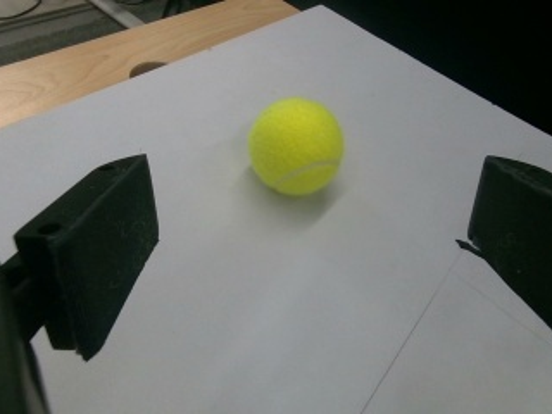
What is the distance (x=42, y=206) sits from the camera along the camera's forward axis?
9.40 inches

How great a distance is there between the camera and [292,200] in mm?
276

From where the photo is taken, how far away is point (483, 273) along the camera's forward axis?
0.264 m

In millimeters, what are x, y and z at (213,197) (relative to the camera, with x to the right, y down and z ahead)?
(-44, -7, 266)

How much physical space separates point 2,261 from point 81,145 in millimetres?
98

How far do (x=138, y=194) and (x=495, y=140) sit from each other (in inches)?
15.22

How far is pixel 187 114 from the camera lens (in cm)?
31.5

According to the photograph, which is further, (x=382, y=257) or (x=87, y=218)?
(x=382, y=257)

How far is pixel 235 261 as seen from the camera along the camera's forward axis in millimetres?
237

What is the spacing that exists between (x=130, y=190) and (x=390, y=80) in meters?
0.384

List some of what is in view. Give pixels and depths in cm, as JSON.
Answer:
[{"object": "ball", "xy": [295, 145], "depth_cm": 23.2}]

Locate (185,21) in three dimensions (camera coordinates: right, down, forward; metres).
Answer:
(-0.108, -0.222, 0.450)

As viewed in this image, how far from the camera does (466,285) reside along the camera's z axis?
25.5cm

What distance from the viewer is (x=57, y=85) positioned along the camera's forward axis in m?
0.343

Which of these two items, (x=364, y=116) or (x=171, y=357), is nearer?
(x=171, y=357)

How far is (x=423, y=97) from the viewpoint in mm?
397

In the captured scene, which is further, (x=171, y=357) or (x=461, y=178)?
(x=461, y=178)

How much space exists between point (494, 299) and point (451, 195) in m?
0.093
